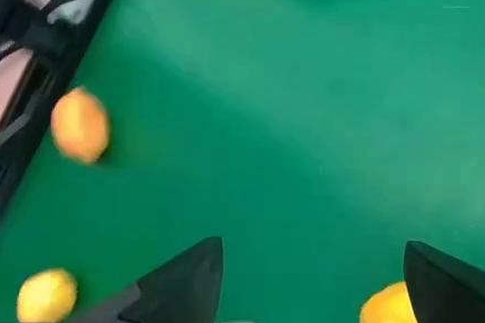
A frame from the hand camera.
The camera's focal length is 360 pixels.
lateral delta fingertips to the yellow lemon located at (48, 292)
left by 24.9 cm
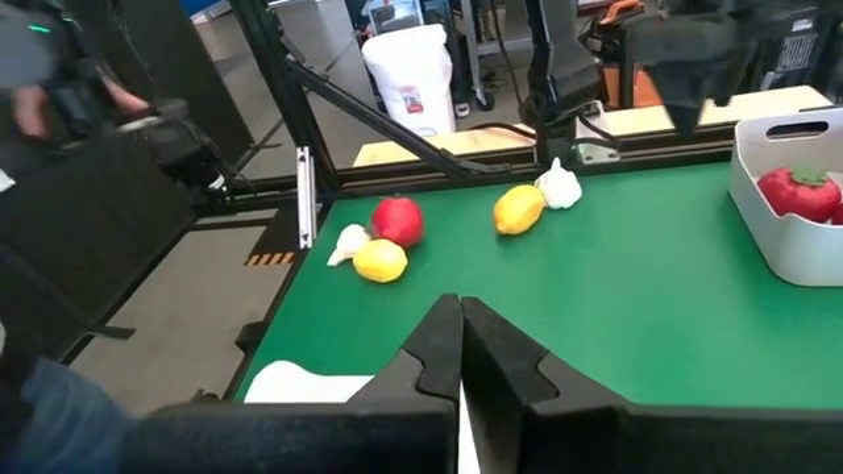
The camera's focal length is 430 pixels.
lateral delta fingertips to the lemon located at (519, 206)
right by 10.5 cm
